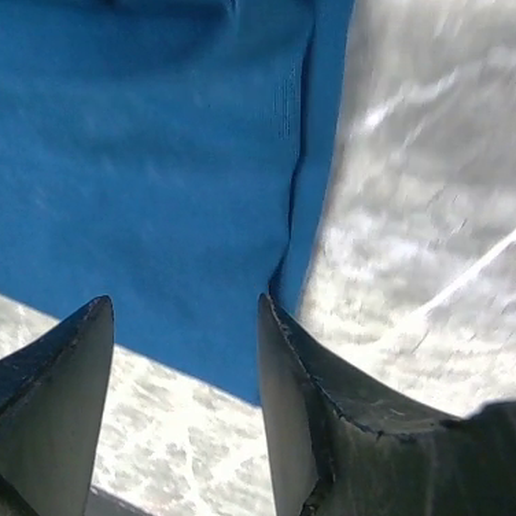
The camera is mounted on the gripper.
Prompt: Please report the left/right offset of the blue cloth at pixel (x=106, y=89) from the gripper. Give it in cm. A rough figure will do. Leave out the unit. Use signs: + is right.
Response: -3

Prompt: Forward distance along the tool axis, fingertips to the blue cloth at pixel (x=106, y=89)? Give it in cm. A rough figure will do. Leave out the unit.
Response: 8

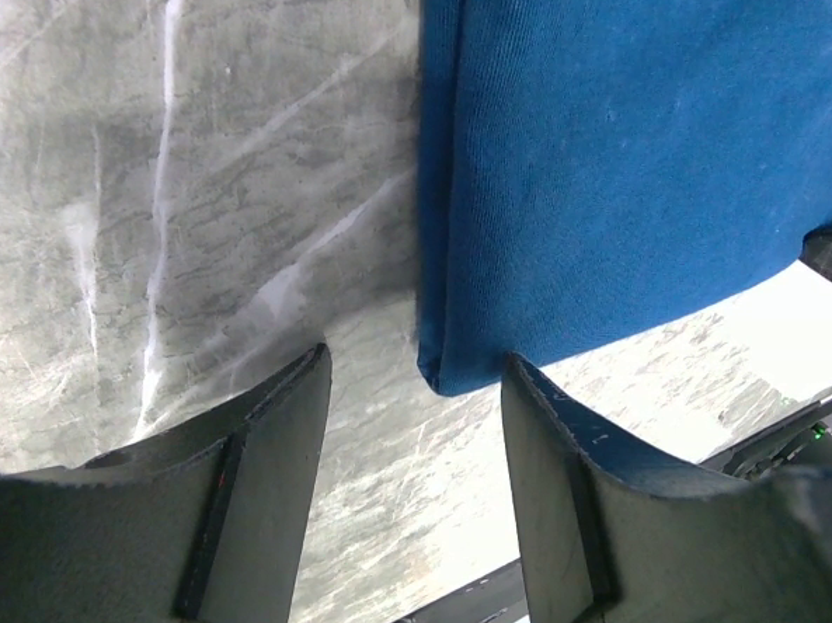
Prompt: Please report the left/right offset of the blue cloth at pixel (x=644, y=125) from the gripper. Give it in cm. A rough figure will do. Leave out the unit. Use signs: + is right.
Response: +6

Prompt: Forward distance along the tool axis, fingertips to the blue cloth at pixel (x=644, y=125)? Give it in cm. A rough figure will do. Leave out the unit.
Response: 5

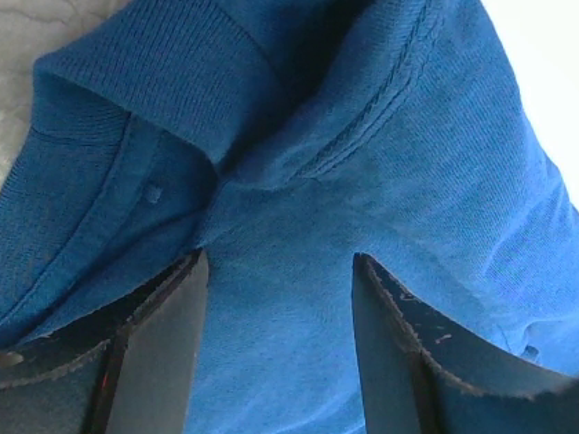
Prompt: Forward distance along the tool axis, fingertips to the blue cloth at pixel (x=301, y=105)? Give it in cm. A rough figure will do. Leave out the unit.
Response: 1

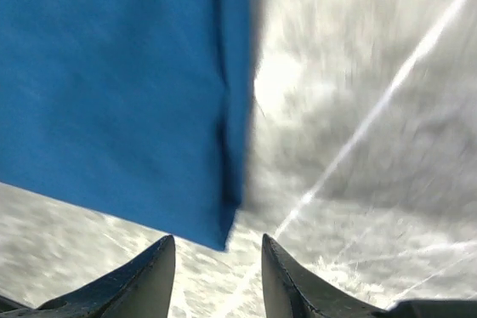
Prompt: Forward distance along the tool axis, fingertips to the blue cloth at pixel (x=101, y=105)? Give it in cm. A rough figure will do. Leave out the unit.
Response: 5

